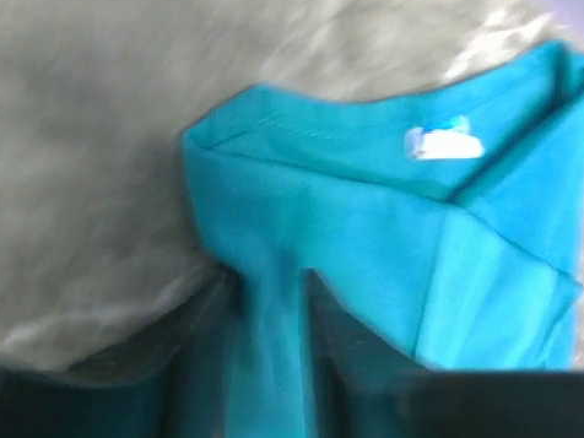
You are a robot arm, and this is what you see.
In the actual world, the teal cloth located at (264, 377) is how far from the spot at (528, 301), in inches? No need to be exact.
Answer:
Going straight from the teal cloth located at (264, 377) to the spot at (528, 301) covers 6 inches.
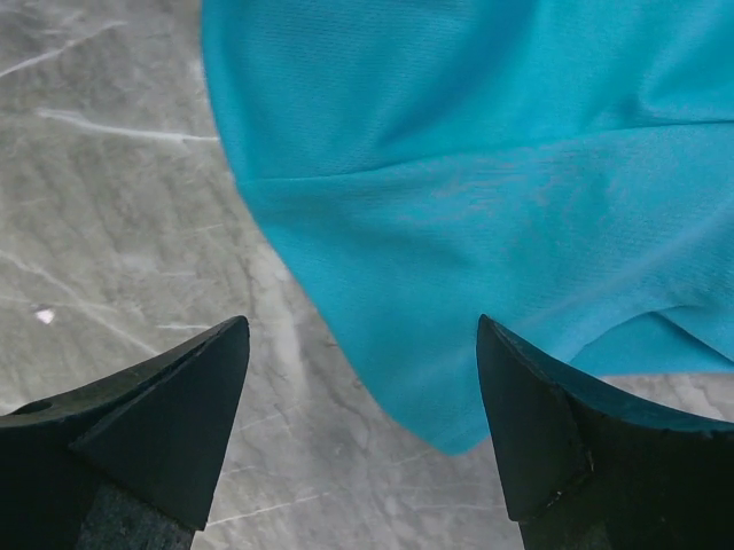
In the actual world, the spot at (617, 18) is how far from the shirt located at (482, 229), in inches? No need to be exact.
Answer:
Going straight from the spot at (617, 18) to the shirt located at (482, 229) covers 3 inches.
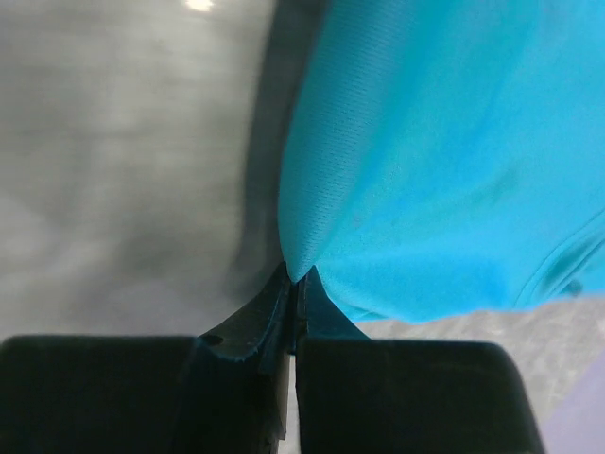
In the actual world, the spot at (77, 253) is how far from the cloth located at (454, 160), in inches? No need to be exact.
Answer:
Going straight from the spot at (77, 253) to the cloth located at (454, 160) covers 6 inches.
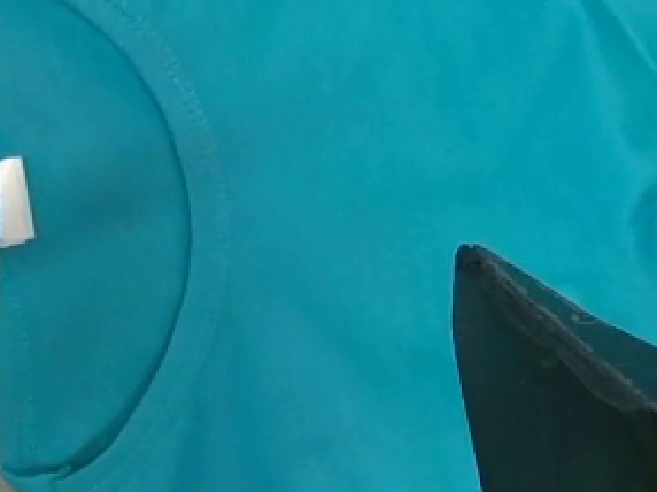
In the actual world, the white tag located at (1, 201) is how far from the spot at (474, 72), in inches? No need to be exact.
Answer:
Going straight from the white tag located at (1, 201) to the spot at (474, 72) covers 7 inches.
